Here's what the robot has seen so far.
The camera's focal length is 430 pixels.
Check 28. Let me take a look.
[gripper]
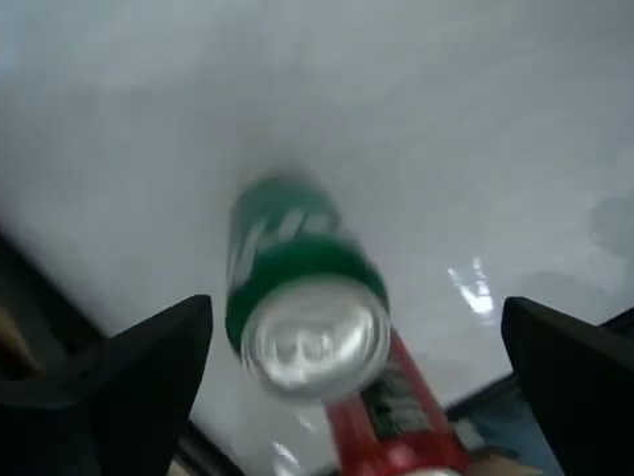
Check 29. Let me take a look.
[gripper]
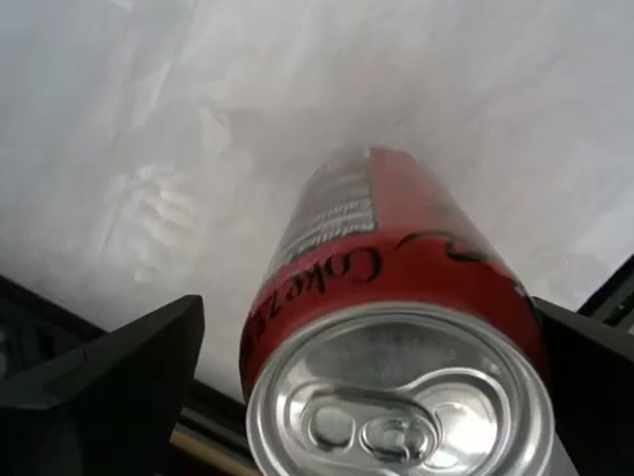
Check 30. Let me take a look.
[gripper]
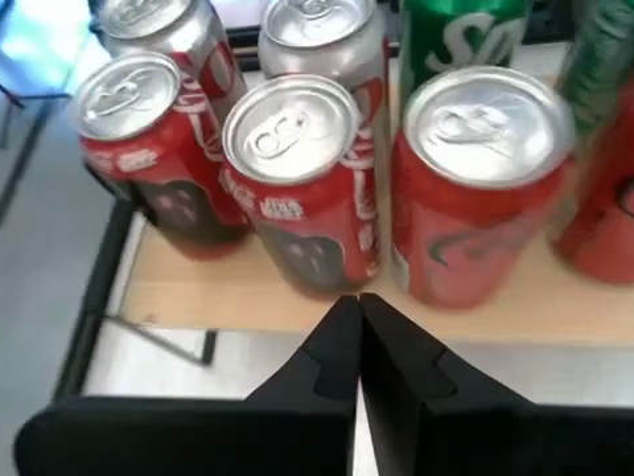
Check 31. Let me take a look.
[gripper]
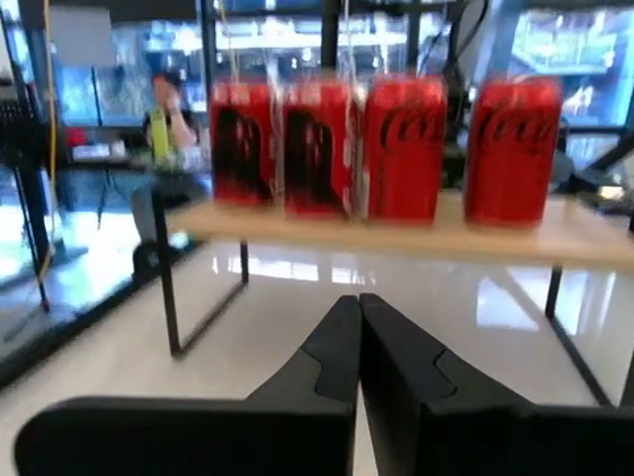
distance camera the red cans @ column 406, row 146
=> about 34.2 cm
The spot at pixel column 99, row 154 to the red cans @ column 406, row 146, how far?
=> about 227.8 cm
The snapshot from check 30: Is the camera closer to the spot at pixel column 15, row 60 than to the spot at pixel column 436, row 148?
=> no
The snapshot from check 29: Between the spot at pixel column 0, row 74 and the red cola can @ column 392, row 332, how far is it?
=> about 20.3 cm
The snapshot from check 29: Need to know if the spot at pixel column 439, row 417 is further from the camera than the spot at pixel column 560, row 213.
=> no
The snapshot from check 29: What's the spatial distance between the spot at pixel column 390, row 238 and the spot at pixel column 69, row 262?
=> about 19.2 cm
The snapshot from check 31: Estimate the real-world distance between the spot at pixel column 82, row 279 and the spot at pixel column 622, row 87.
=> about 407.2 cm
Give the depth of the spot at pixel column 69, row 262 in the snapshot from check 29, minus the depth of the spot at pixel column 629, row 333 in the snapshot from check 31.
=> -28.3 cm
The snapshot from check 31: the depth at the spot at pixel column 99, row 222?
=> about 353.6 cm
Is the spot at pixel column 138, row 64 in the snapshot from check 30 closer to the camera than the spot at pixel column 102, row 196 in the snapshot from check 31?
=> yes
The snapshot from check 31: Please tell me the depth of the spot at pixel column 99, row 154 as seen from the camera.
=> about 222.6 cm
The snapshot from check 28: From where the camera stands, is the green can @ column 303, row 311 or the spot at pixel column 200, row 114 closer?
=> the green can @ column 303, row 311
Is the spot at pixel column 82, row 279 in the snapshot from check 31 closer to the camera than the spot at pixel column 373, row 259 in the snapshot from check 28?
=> no
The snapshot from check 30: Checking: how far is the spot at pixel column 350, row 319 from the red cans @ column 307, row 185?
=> about 7.8 cm
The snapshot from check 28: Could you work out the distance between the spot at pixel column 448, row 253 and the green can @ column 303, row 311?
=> about 17.7 cm
